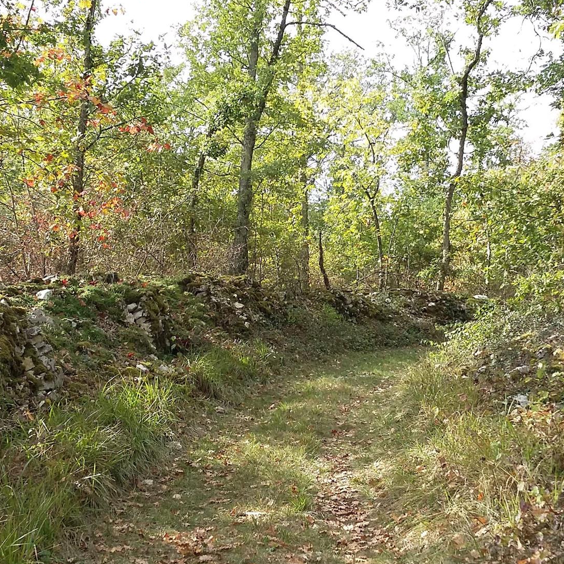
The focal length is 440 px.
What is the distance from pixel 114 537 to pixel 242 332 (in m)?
6.00

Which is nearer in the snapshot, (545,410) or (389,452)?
(545,410)

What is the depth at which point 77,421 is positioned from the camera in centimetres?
443

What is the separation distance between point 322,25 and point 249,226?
5857 millimetres

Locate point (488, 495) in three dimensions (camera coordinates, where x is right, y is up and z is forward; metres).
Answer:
(1.54, -1.60, 3.39)

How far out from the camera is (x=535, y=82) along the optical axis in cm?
1274

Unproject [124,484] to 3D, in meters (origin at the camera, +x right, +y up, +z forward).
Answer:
(-1.52, -1.94, 4.29)

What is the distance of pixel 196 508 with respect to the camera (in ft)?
13.7

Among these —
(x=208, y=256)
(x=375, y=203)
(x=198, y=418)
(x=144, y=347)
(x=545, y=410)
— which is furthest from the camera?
(x=375, y=203)

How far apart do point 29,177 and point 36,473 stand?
4511 mm

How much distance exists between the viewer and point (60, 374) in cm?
524

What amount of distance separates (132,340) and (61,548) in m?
4.00

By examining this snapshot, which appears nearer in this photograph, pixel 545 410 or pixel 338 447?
pixel 545 410

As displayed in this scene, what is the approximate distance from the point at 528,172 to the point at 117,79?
27.6ft

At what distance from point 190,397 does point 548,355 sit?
15.0 ft

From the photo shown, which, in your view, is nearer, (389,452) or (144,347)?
(389,452)

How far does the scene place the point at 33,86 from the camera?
21.0 ft

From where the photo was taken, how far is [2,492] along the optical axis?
11.3 ft

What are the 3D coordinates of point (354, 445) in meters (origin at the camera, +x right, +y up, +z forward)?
(0.90, -2.02, 5.55)

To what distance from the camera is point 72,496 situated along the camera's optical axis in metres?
3.69

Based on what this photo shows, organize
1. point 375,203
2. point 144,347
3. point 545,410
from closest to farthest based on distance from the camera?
1. point 545,410
2. point 144,347
3. point 375,203

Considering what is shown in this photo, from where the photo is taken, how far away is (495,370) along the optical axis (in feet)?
18.0

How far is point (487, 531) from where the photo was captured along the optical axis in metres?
3.18
